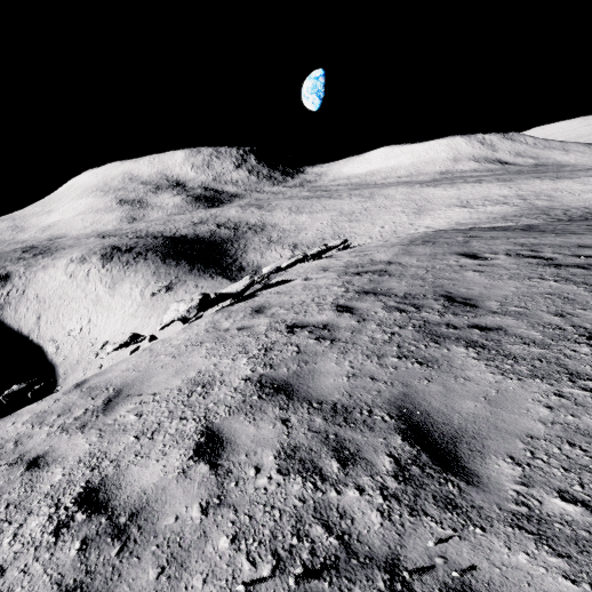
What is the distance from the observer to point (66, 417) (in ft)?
15.3

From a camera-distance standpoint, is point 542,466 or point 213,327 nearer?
point 542,466

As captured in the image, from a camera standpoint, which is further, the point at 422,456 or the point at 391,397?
the point at 391,397

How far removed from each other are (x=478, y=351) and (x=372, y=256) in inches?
307

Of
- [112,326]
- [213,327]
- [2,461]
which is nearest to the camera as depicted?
[2,461]

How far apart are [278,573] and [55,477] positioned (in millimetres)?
2522

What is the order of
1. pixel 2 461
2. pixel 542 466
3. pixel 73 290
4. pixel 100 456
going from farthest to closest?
pixel 73 290, pixel 2 461, pixel 100 456, pixel 542 466

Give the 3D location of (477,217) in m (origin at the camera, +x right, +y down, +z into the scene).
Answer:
(31.20, -13.27, 67.59)

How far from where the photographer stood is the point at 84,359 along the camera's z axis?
52671 millimetres

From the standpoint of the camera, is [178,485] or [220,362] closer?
[178,485]

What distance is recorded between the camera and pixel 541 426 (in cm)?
318

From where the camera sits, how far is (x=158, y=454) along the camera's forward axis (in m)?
3.26

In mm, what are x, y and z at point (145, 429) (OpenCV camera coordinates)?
(-1666, 1477, 3820)

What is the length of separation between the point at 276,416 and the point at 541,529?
2.21 m

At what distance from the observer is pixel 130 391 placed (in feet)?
16.7

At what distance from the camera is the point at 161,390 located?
15.9 feet

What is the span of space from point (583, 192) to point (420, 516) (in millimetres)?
86763

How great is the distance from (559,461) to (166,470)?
10.2 feet

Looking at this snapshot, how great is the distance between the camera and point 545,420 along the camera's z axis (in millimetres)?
3269

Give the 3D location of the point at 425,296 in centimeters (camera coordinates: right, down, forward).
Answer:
(241, 4, 710)

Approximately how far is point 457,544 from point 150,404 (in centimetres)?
366

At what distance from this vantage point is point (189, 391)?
4.59 meters

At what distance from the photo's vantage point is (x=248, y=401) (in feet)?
13.1
